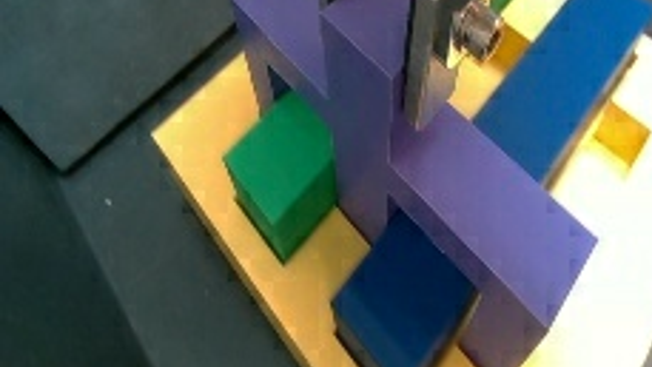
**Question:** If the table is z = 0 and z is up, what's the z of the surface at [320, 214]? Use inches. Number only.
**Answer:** 2.2

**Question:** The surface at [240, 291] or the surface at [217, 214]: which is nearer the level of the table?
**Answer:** surface at [240, 291]

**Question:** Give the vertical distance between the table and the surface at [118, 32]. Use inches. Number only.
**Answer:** 1.5

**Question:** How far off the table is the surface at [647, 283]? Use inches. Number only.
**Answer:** 2.1

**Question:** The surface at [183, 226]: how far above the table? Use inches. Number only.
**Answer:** 0.0

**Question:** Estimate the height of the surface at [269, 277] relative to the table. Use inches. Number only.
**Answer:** 2.1

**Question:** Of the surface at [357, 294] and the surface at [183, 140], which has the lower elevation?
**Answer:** surface at [183, 140]

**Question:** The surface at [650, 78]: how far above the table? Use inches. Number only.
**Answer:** 2.1

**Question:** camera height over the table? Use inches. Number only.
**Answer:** 9.5

